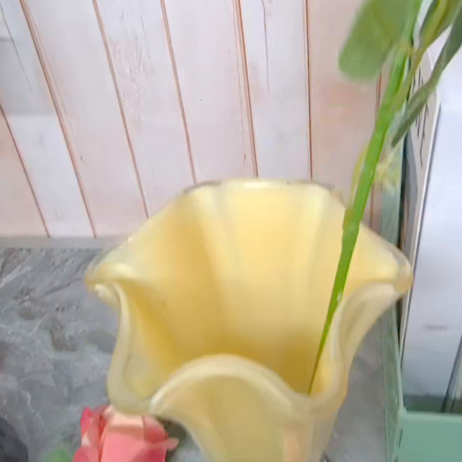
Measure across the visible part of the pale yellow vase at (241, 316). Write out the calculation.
True span ≈ 13.9 cm
Edges: (167, 418), (332, 194)
Apparent span = √((332 - 167)² + (418 - 194)²) = 278 px
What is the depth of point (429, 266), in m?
0.299
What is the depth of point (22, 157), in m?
0.593
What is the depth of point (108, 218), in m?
0.635
